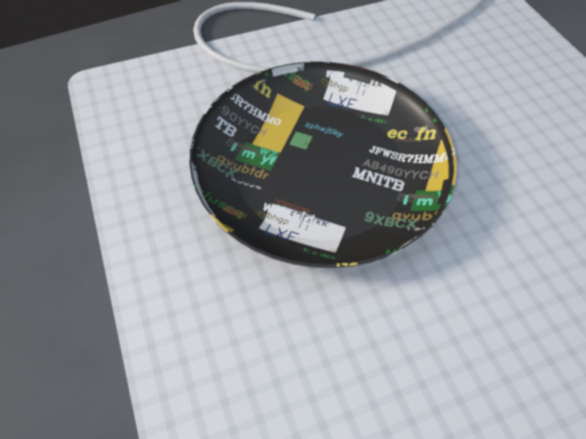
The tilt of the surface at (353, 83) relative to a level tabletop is 35 degrees.
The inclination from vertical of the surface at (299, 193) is 90 degrees.
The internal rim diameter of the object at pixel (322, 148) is 16 centimeters.
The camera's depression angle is 57 degrees.
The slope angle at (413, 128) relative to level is 28 degrees.
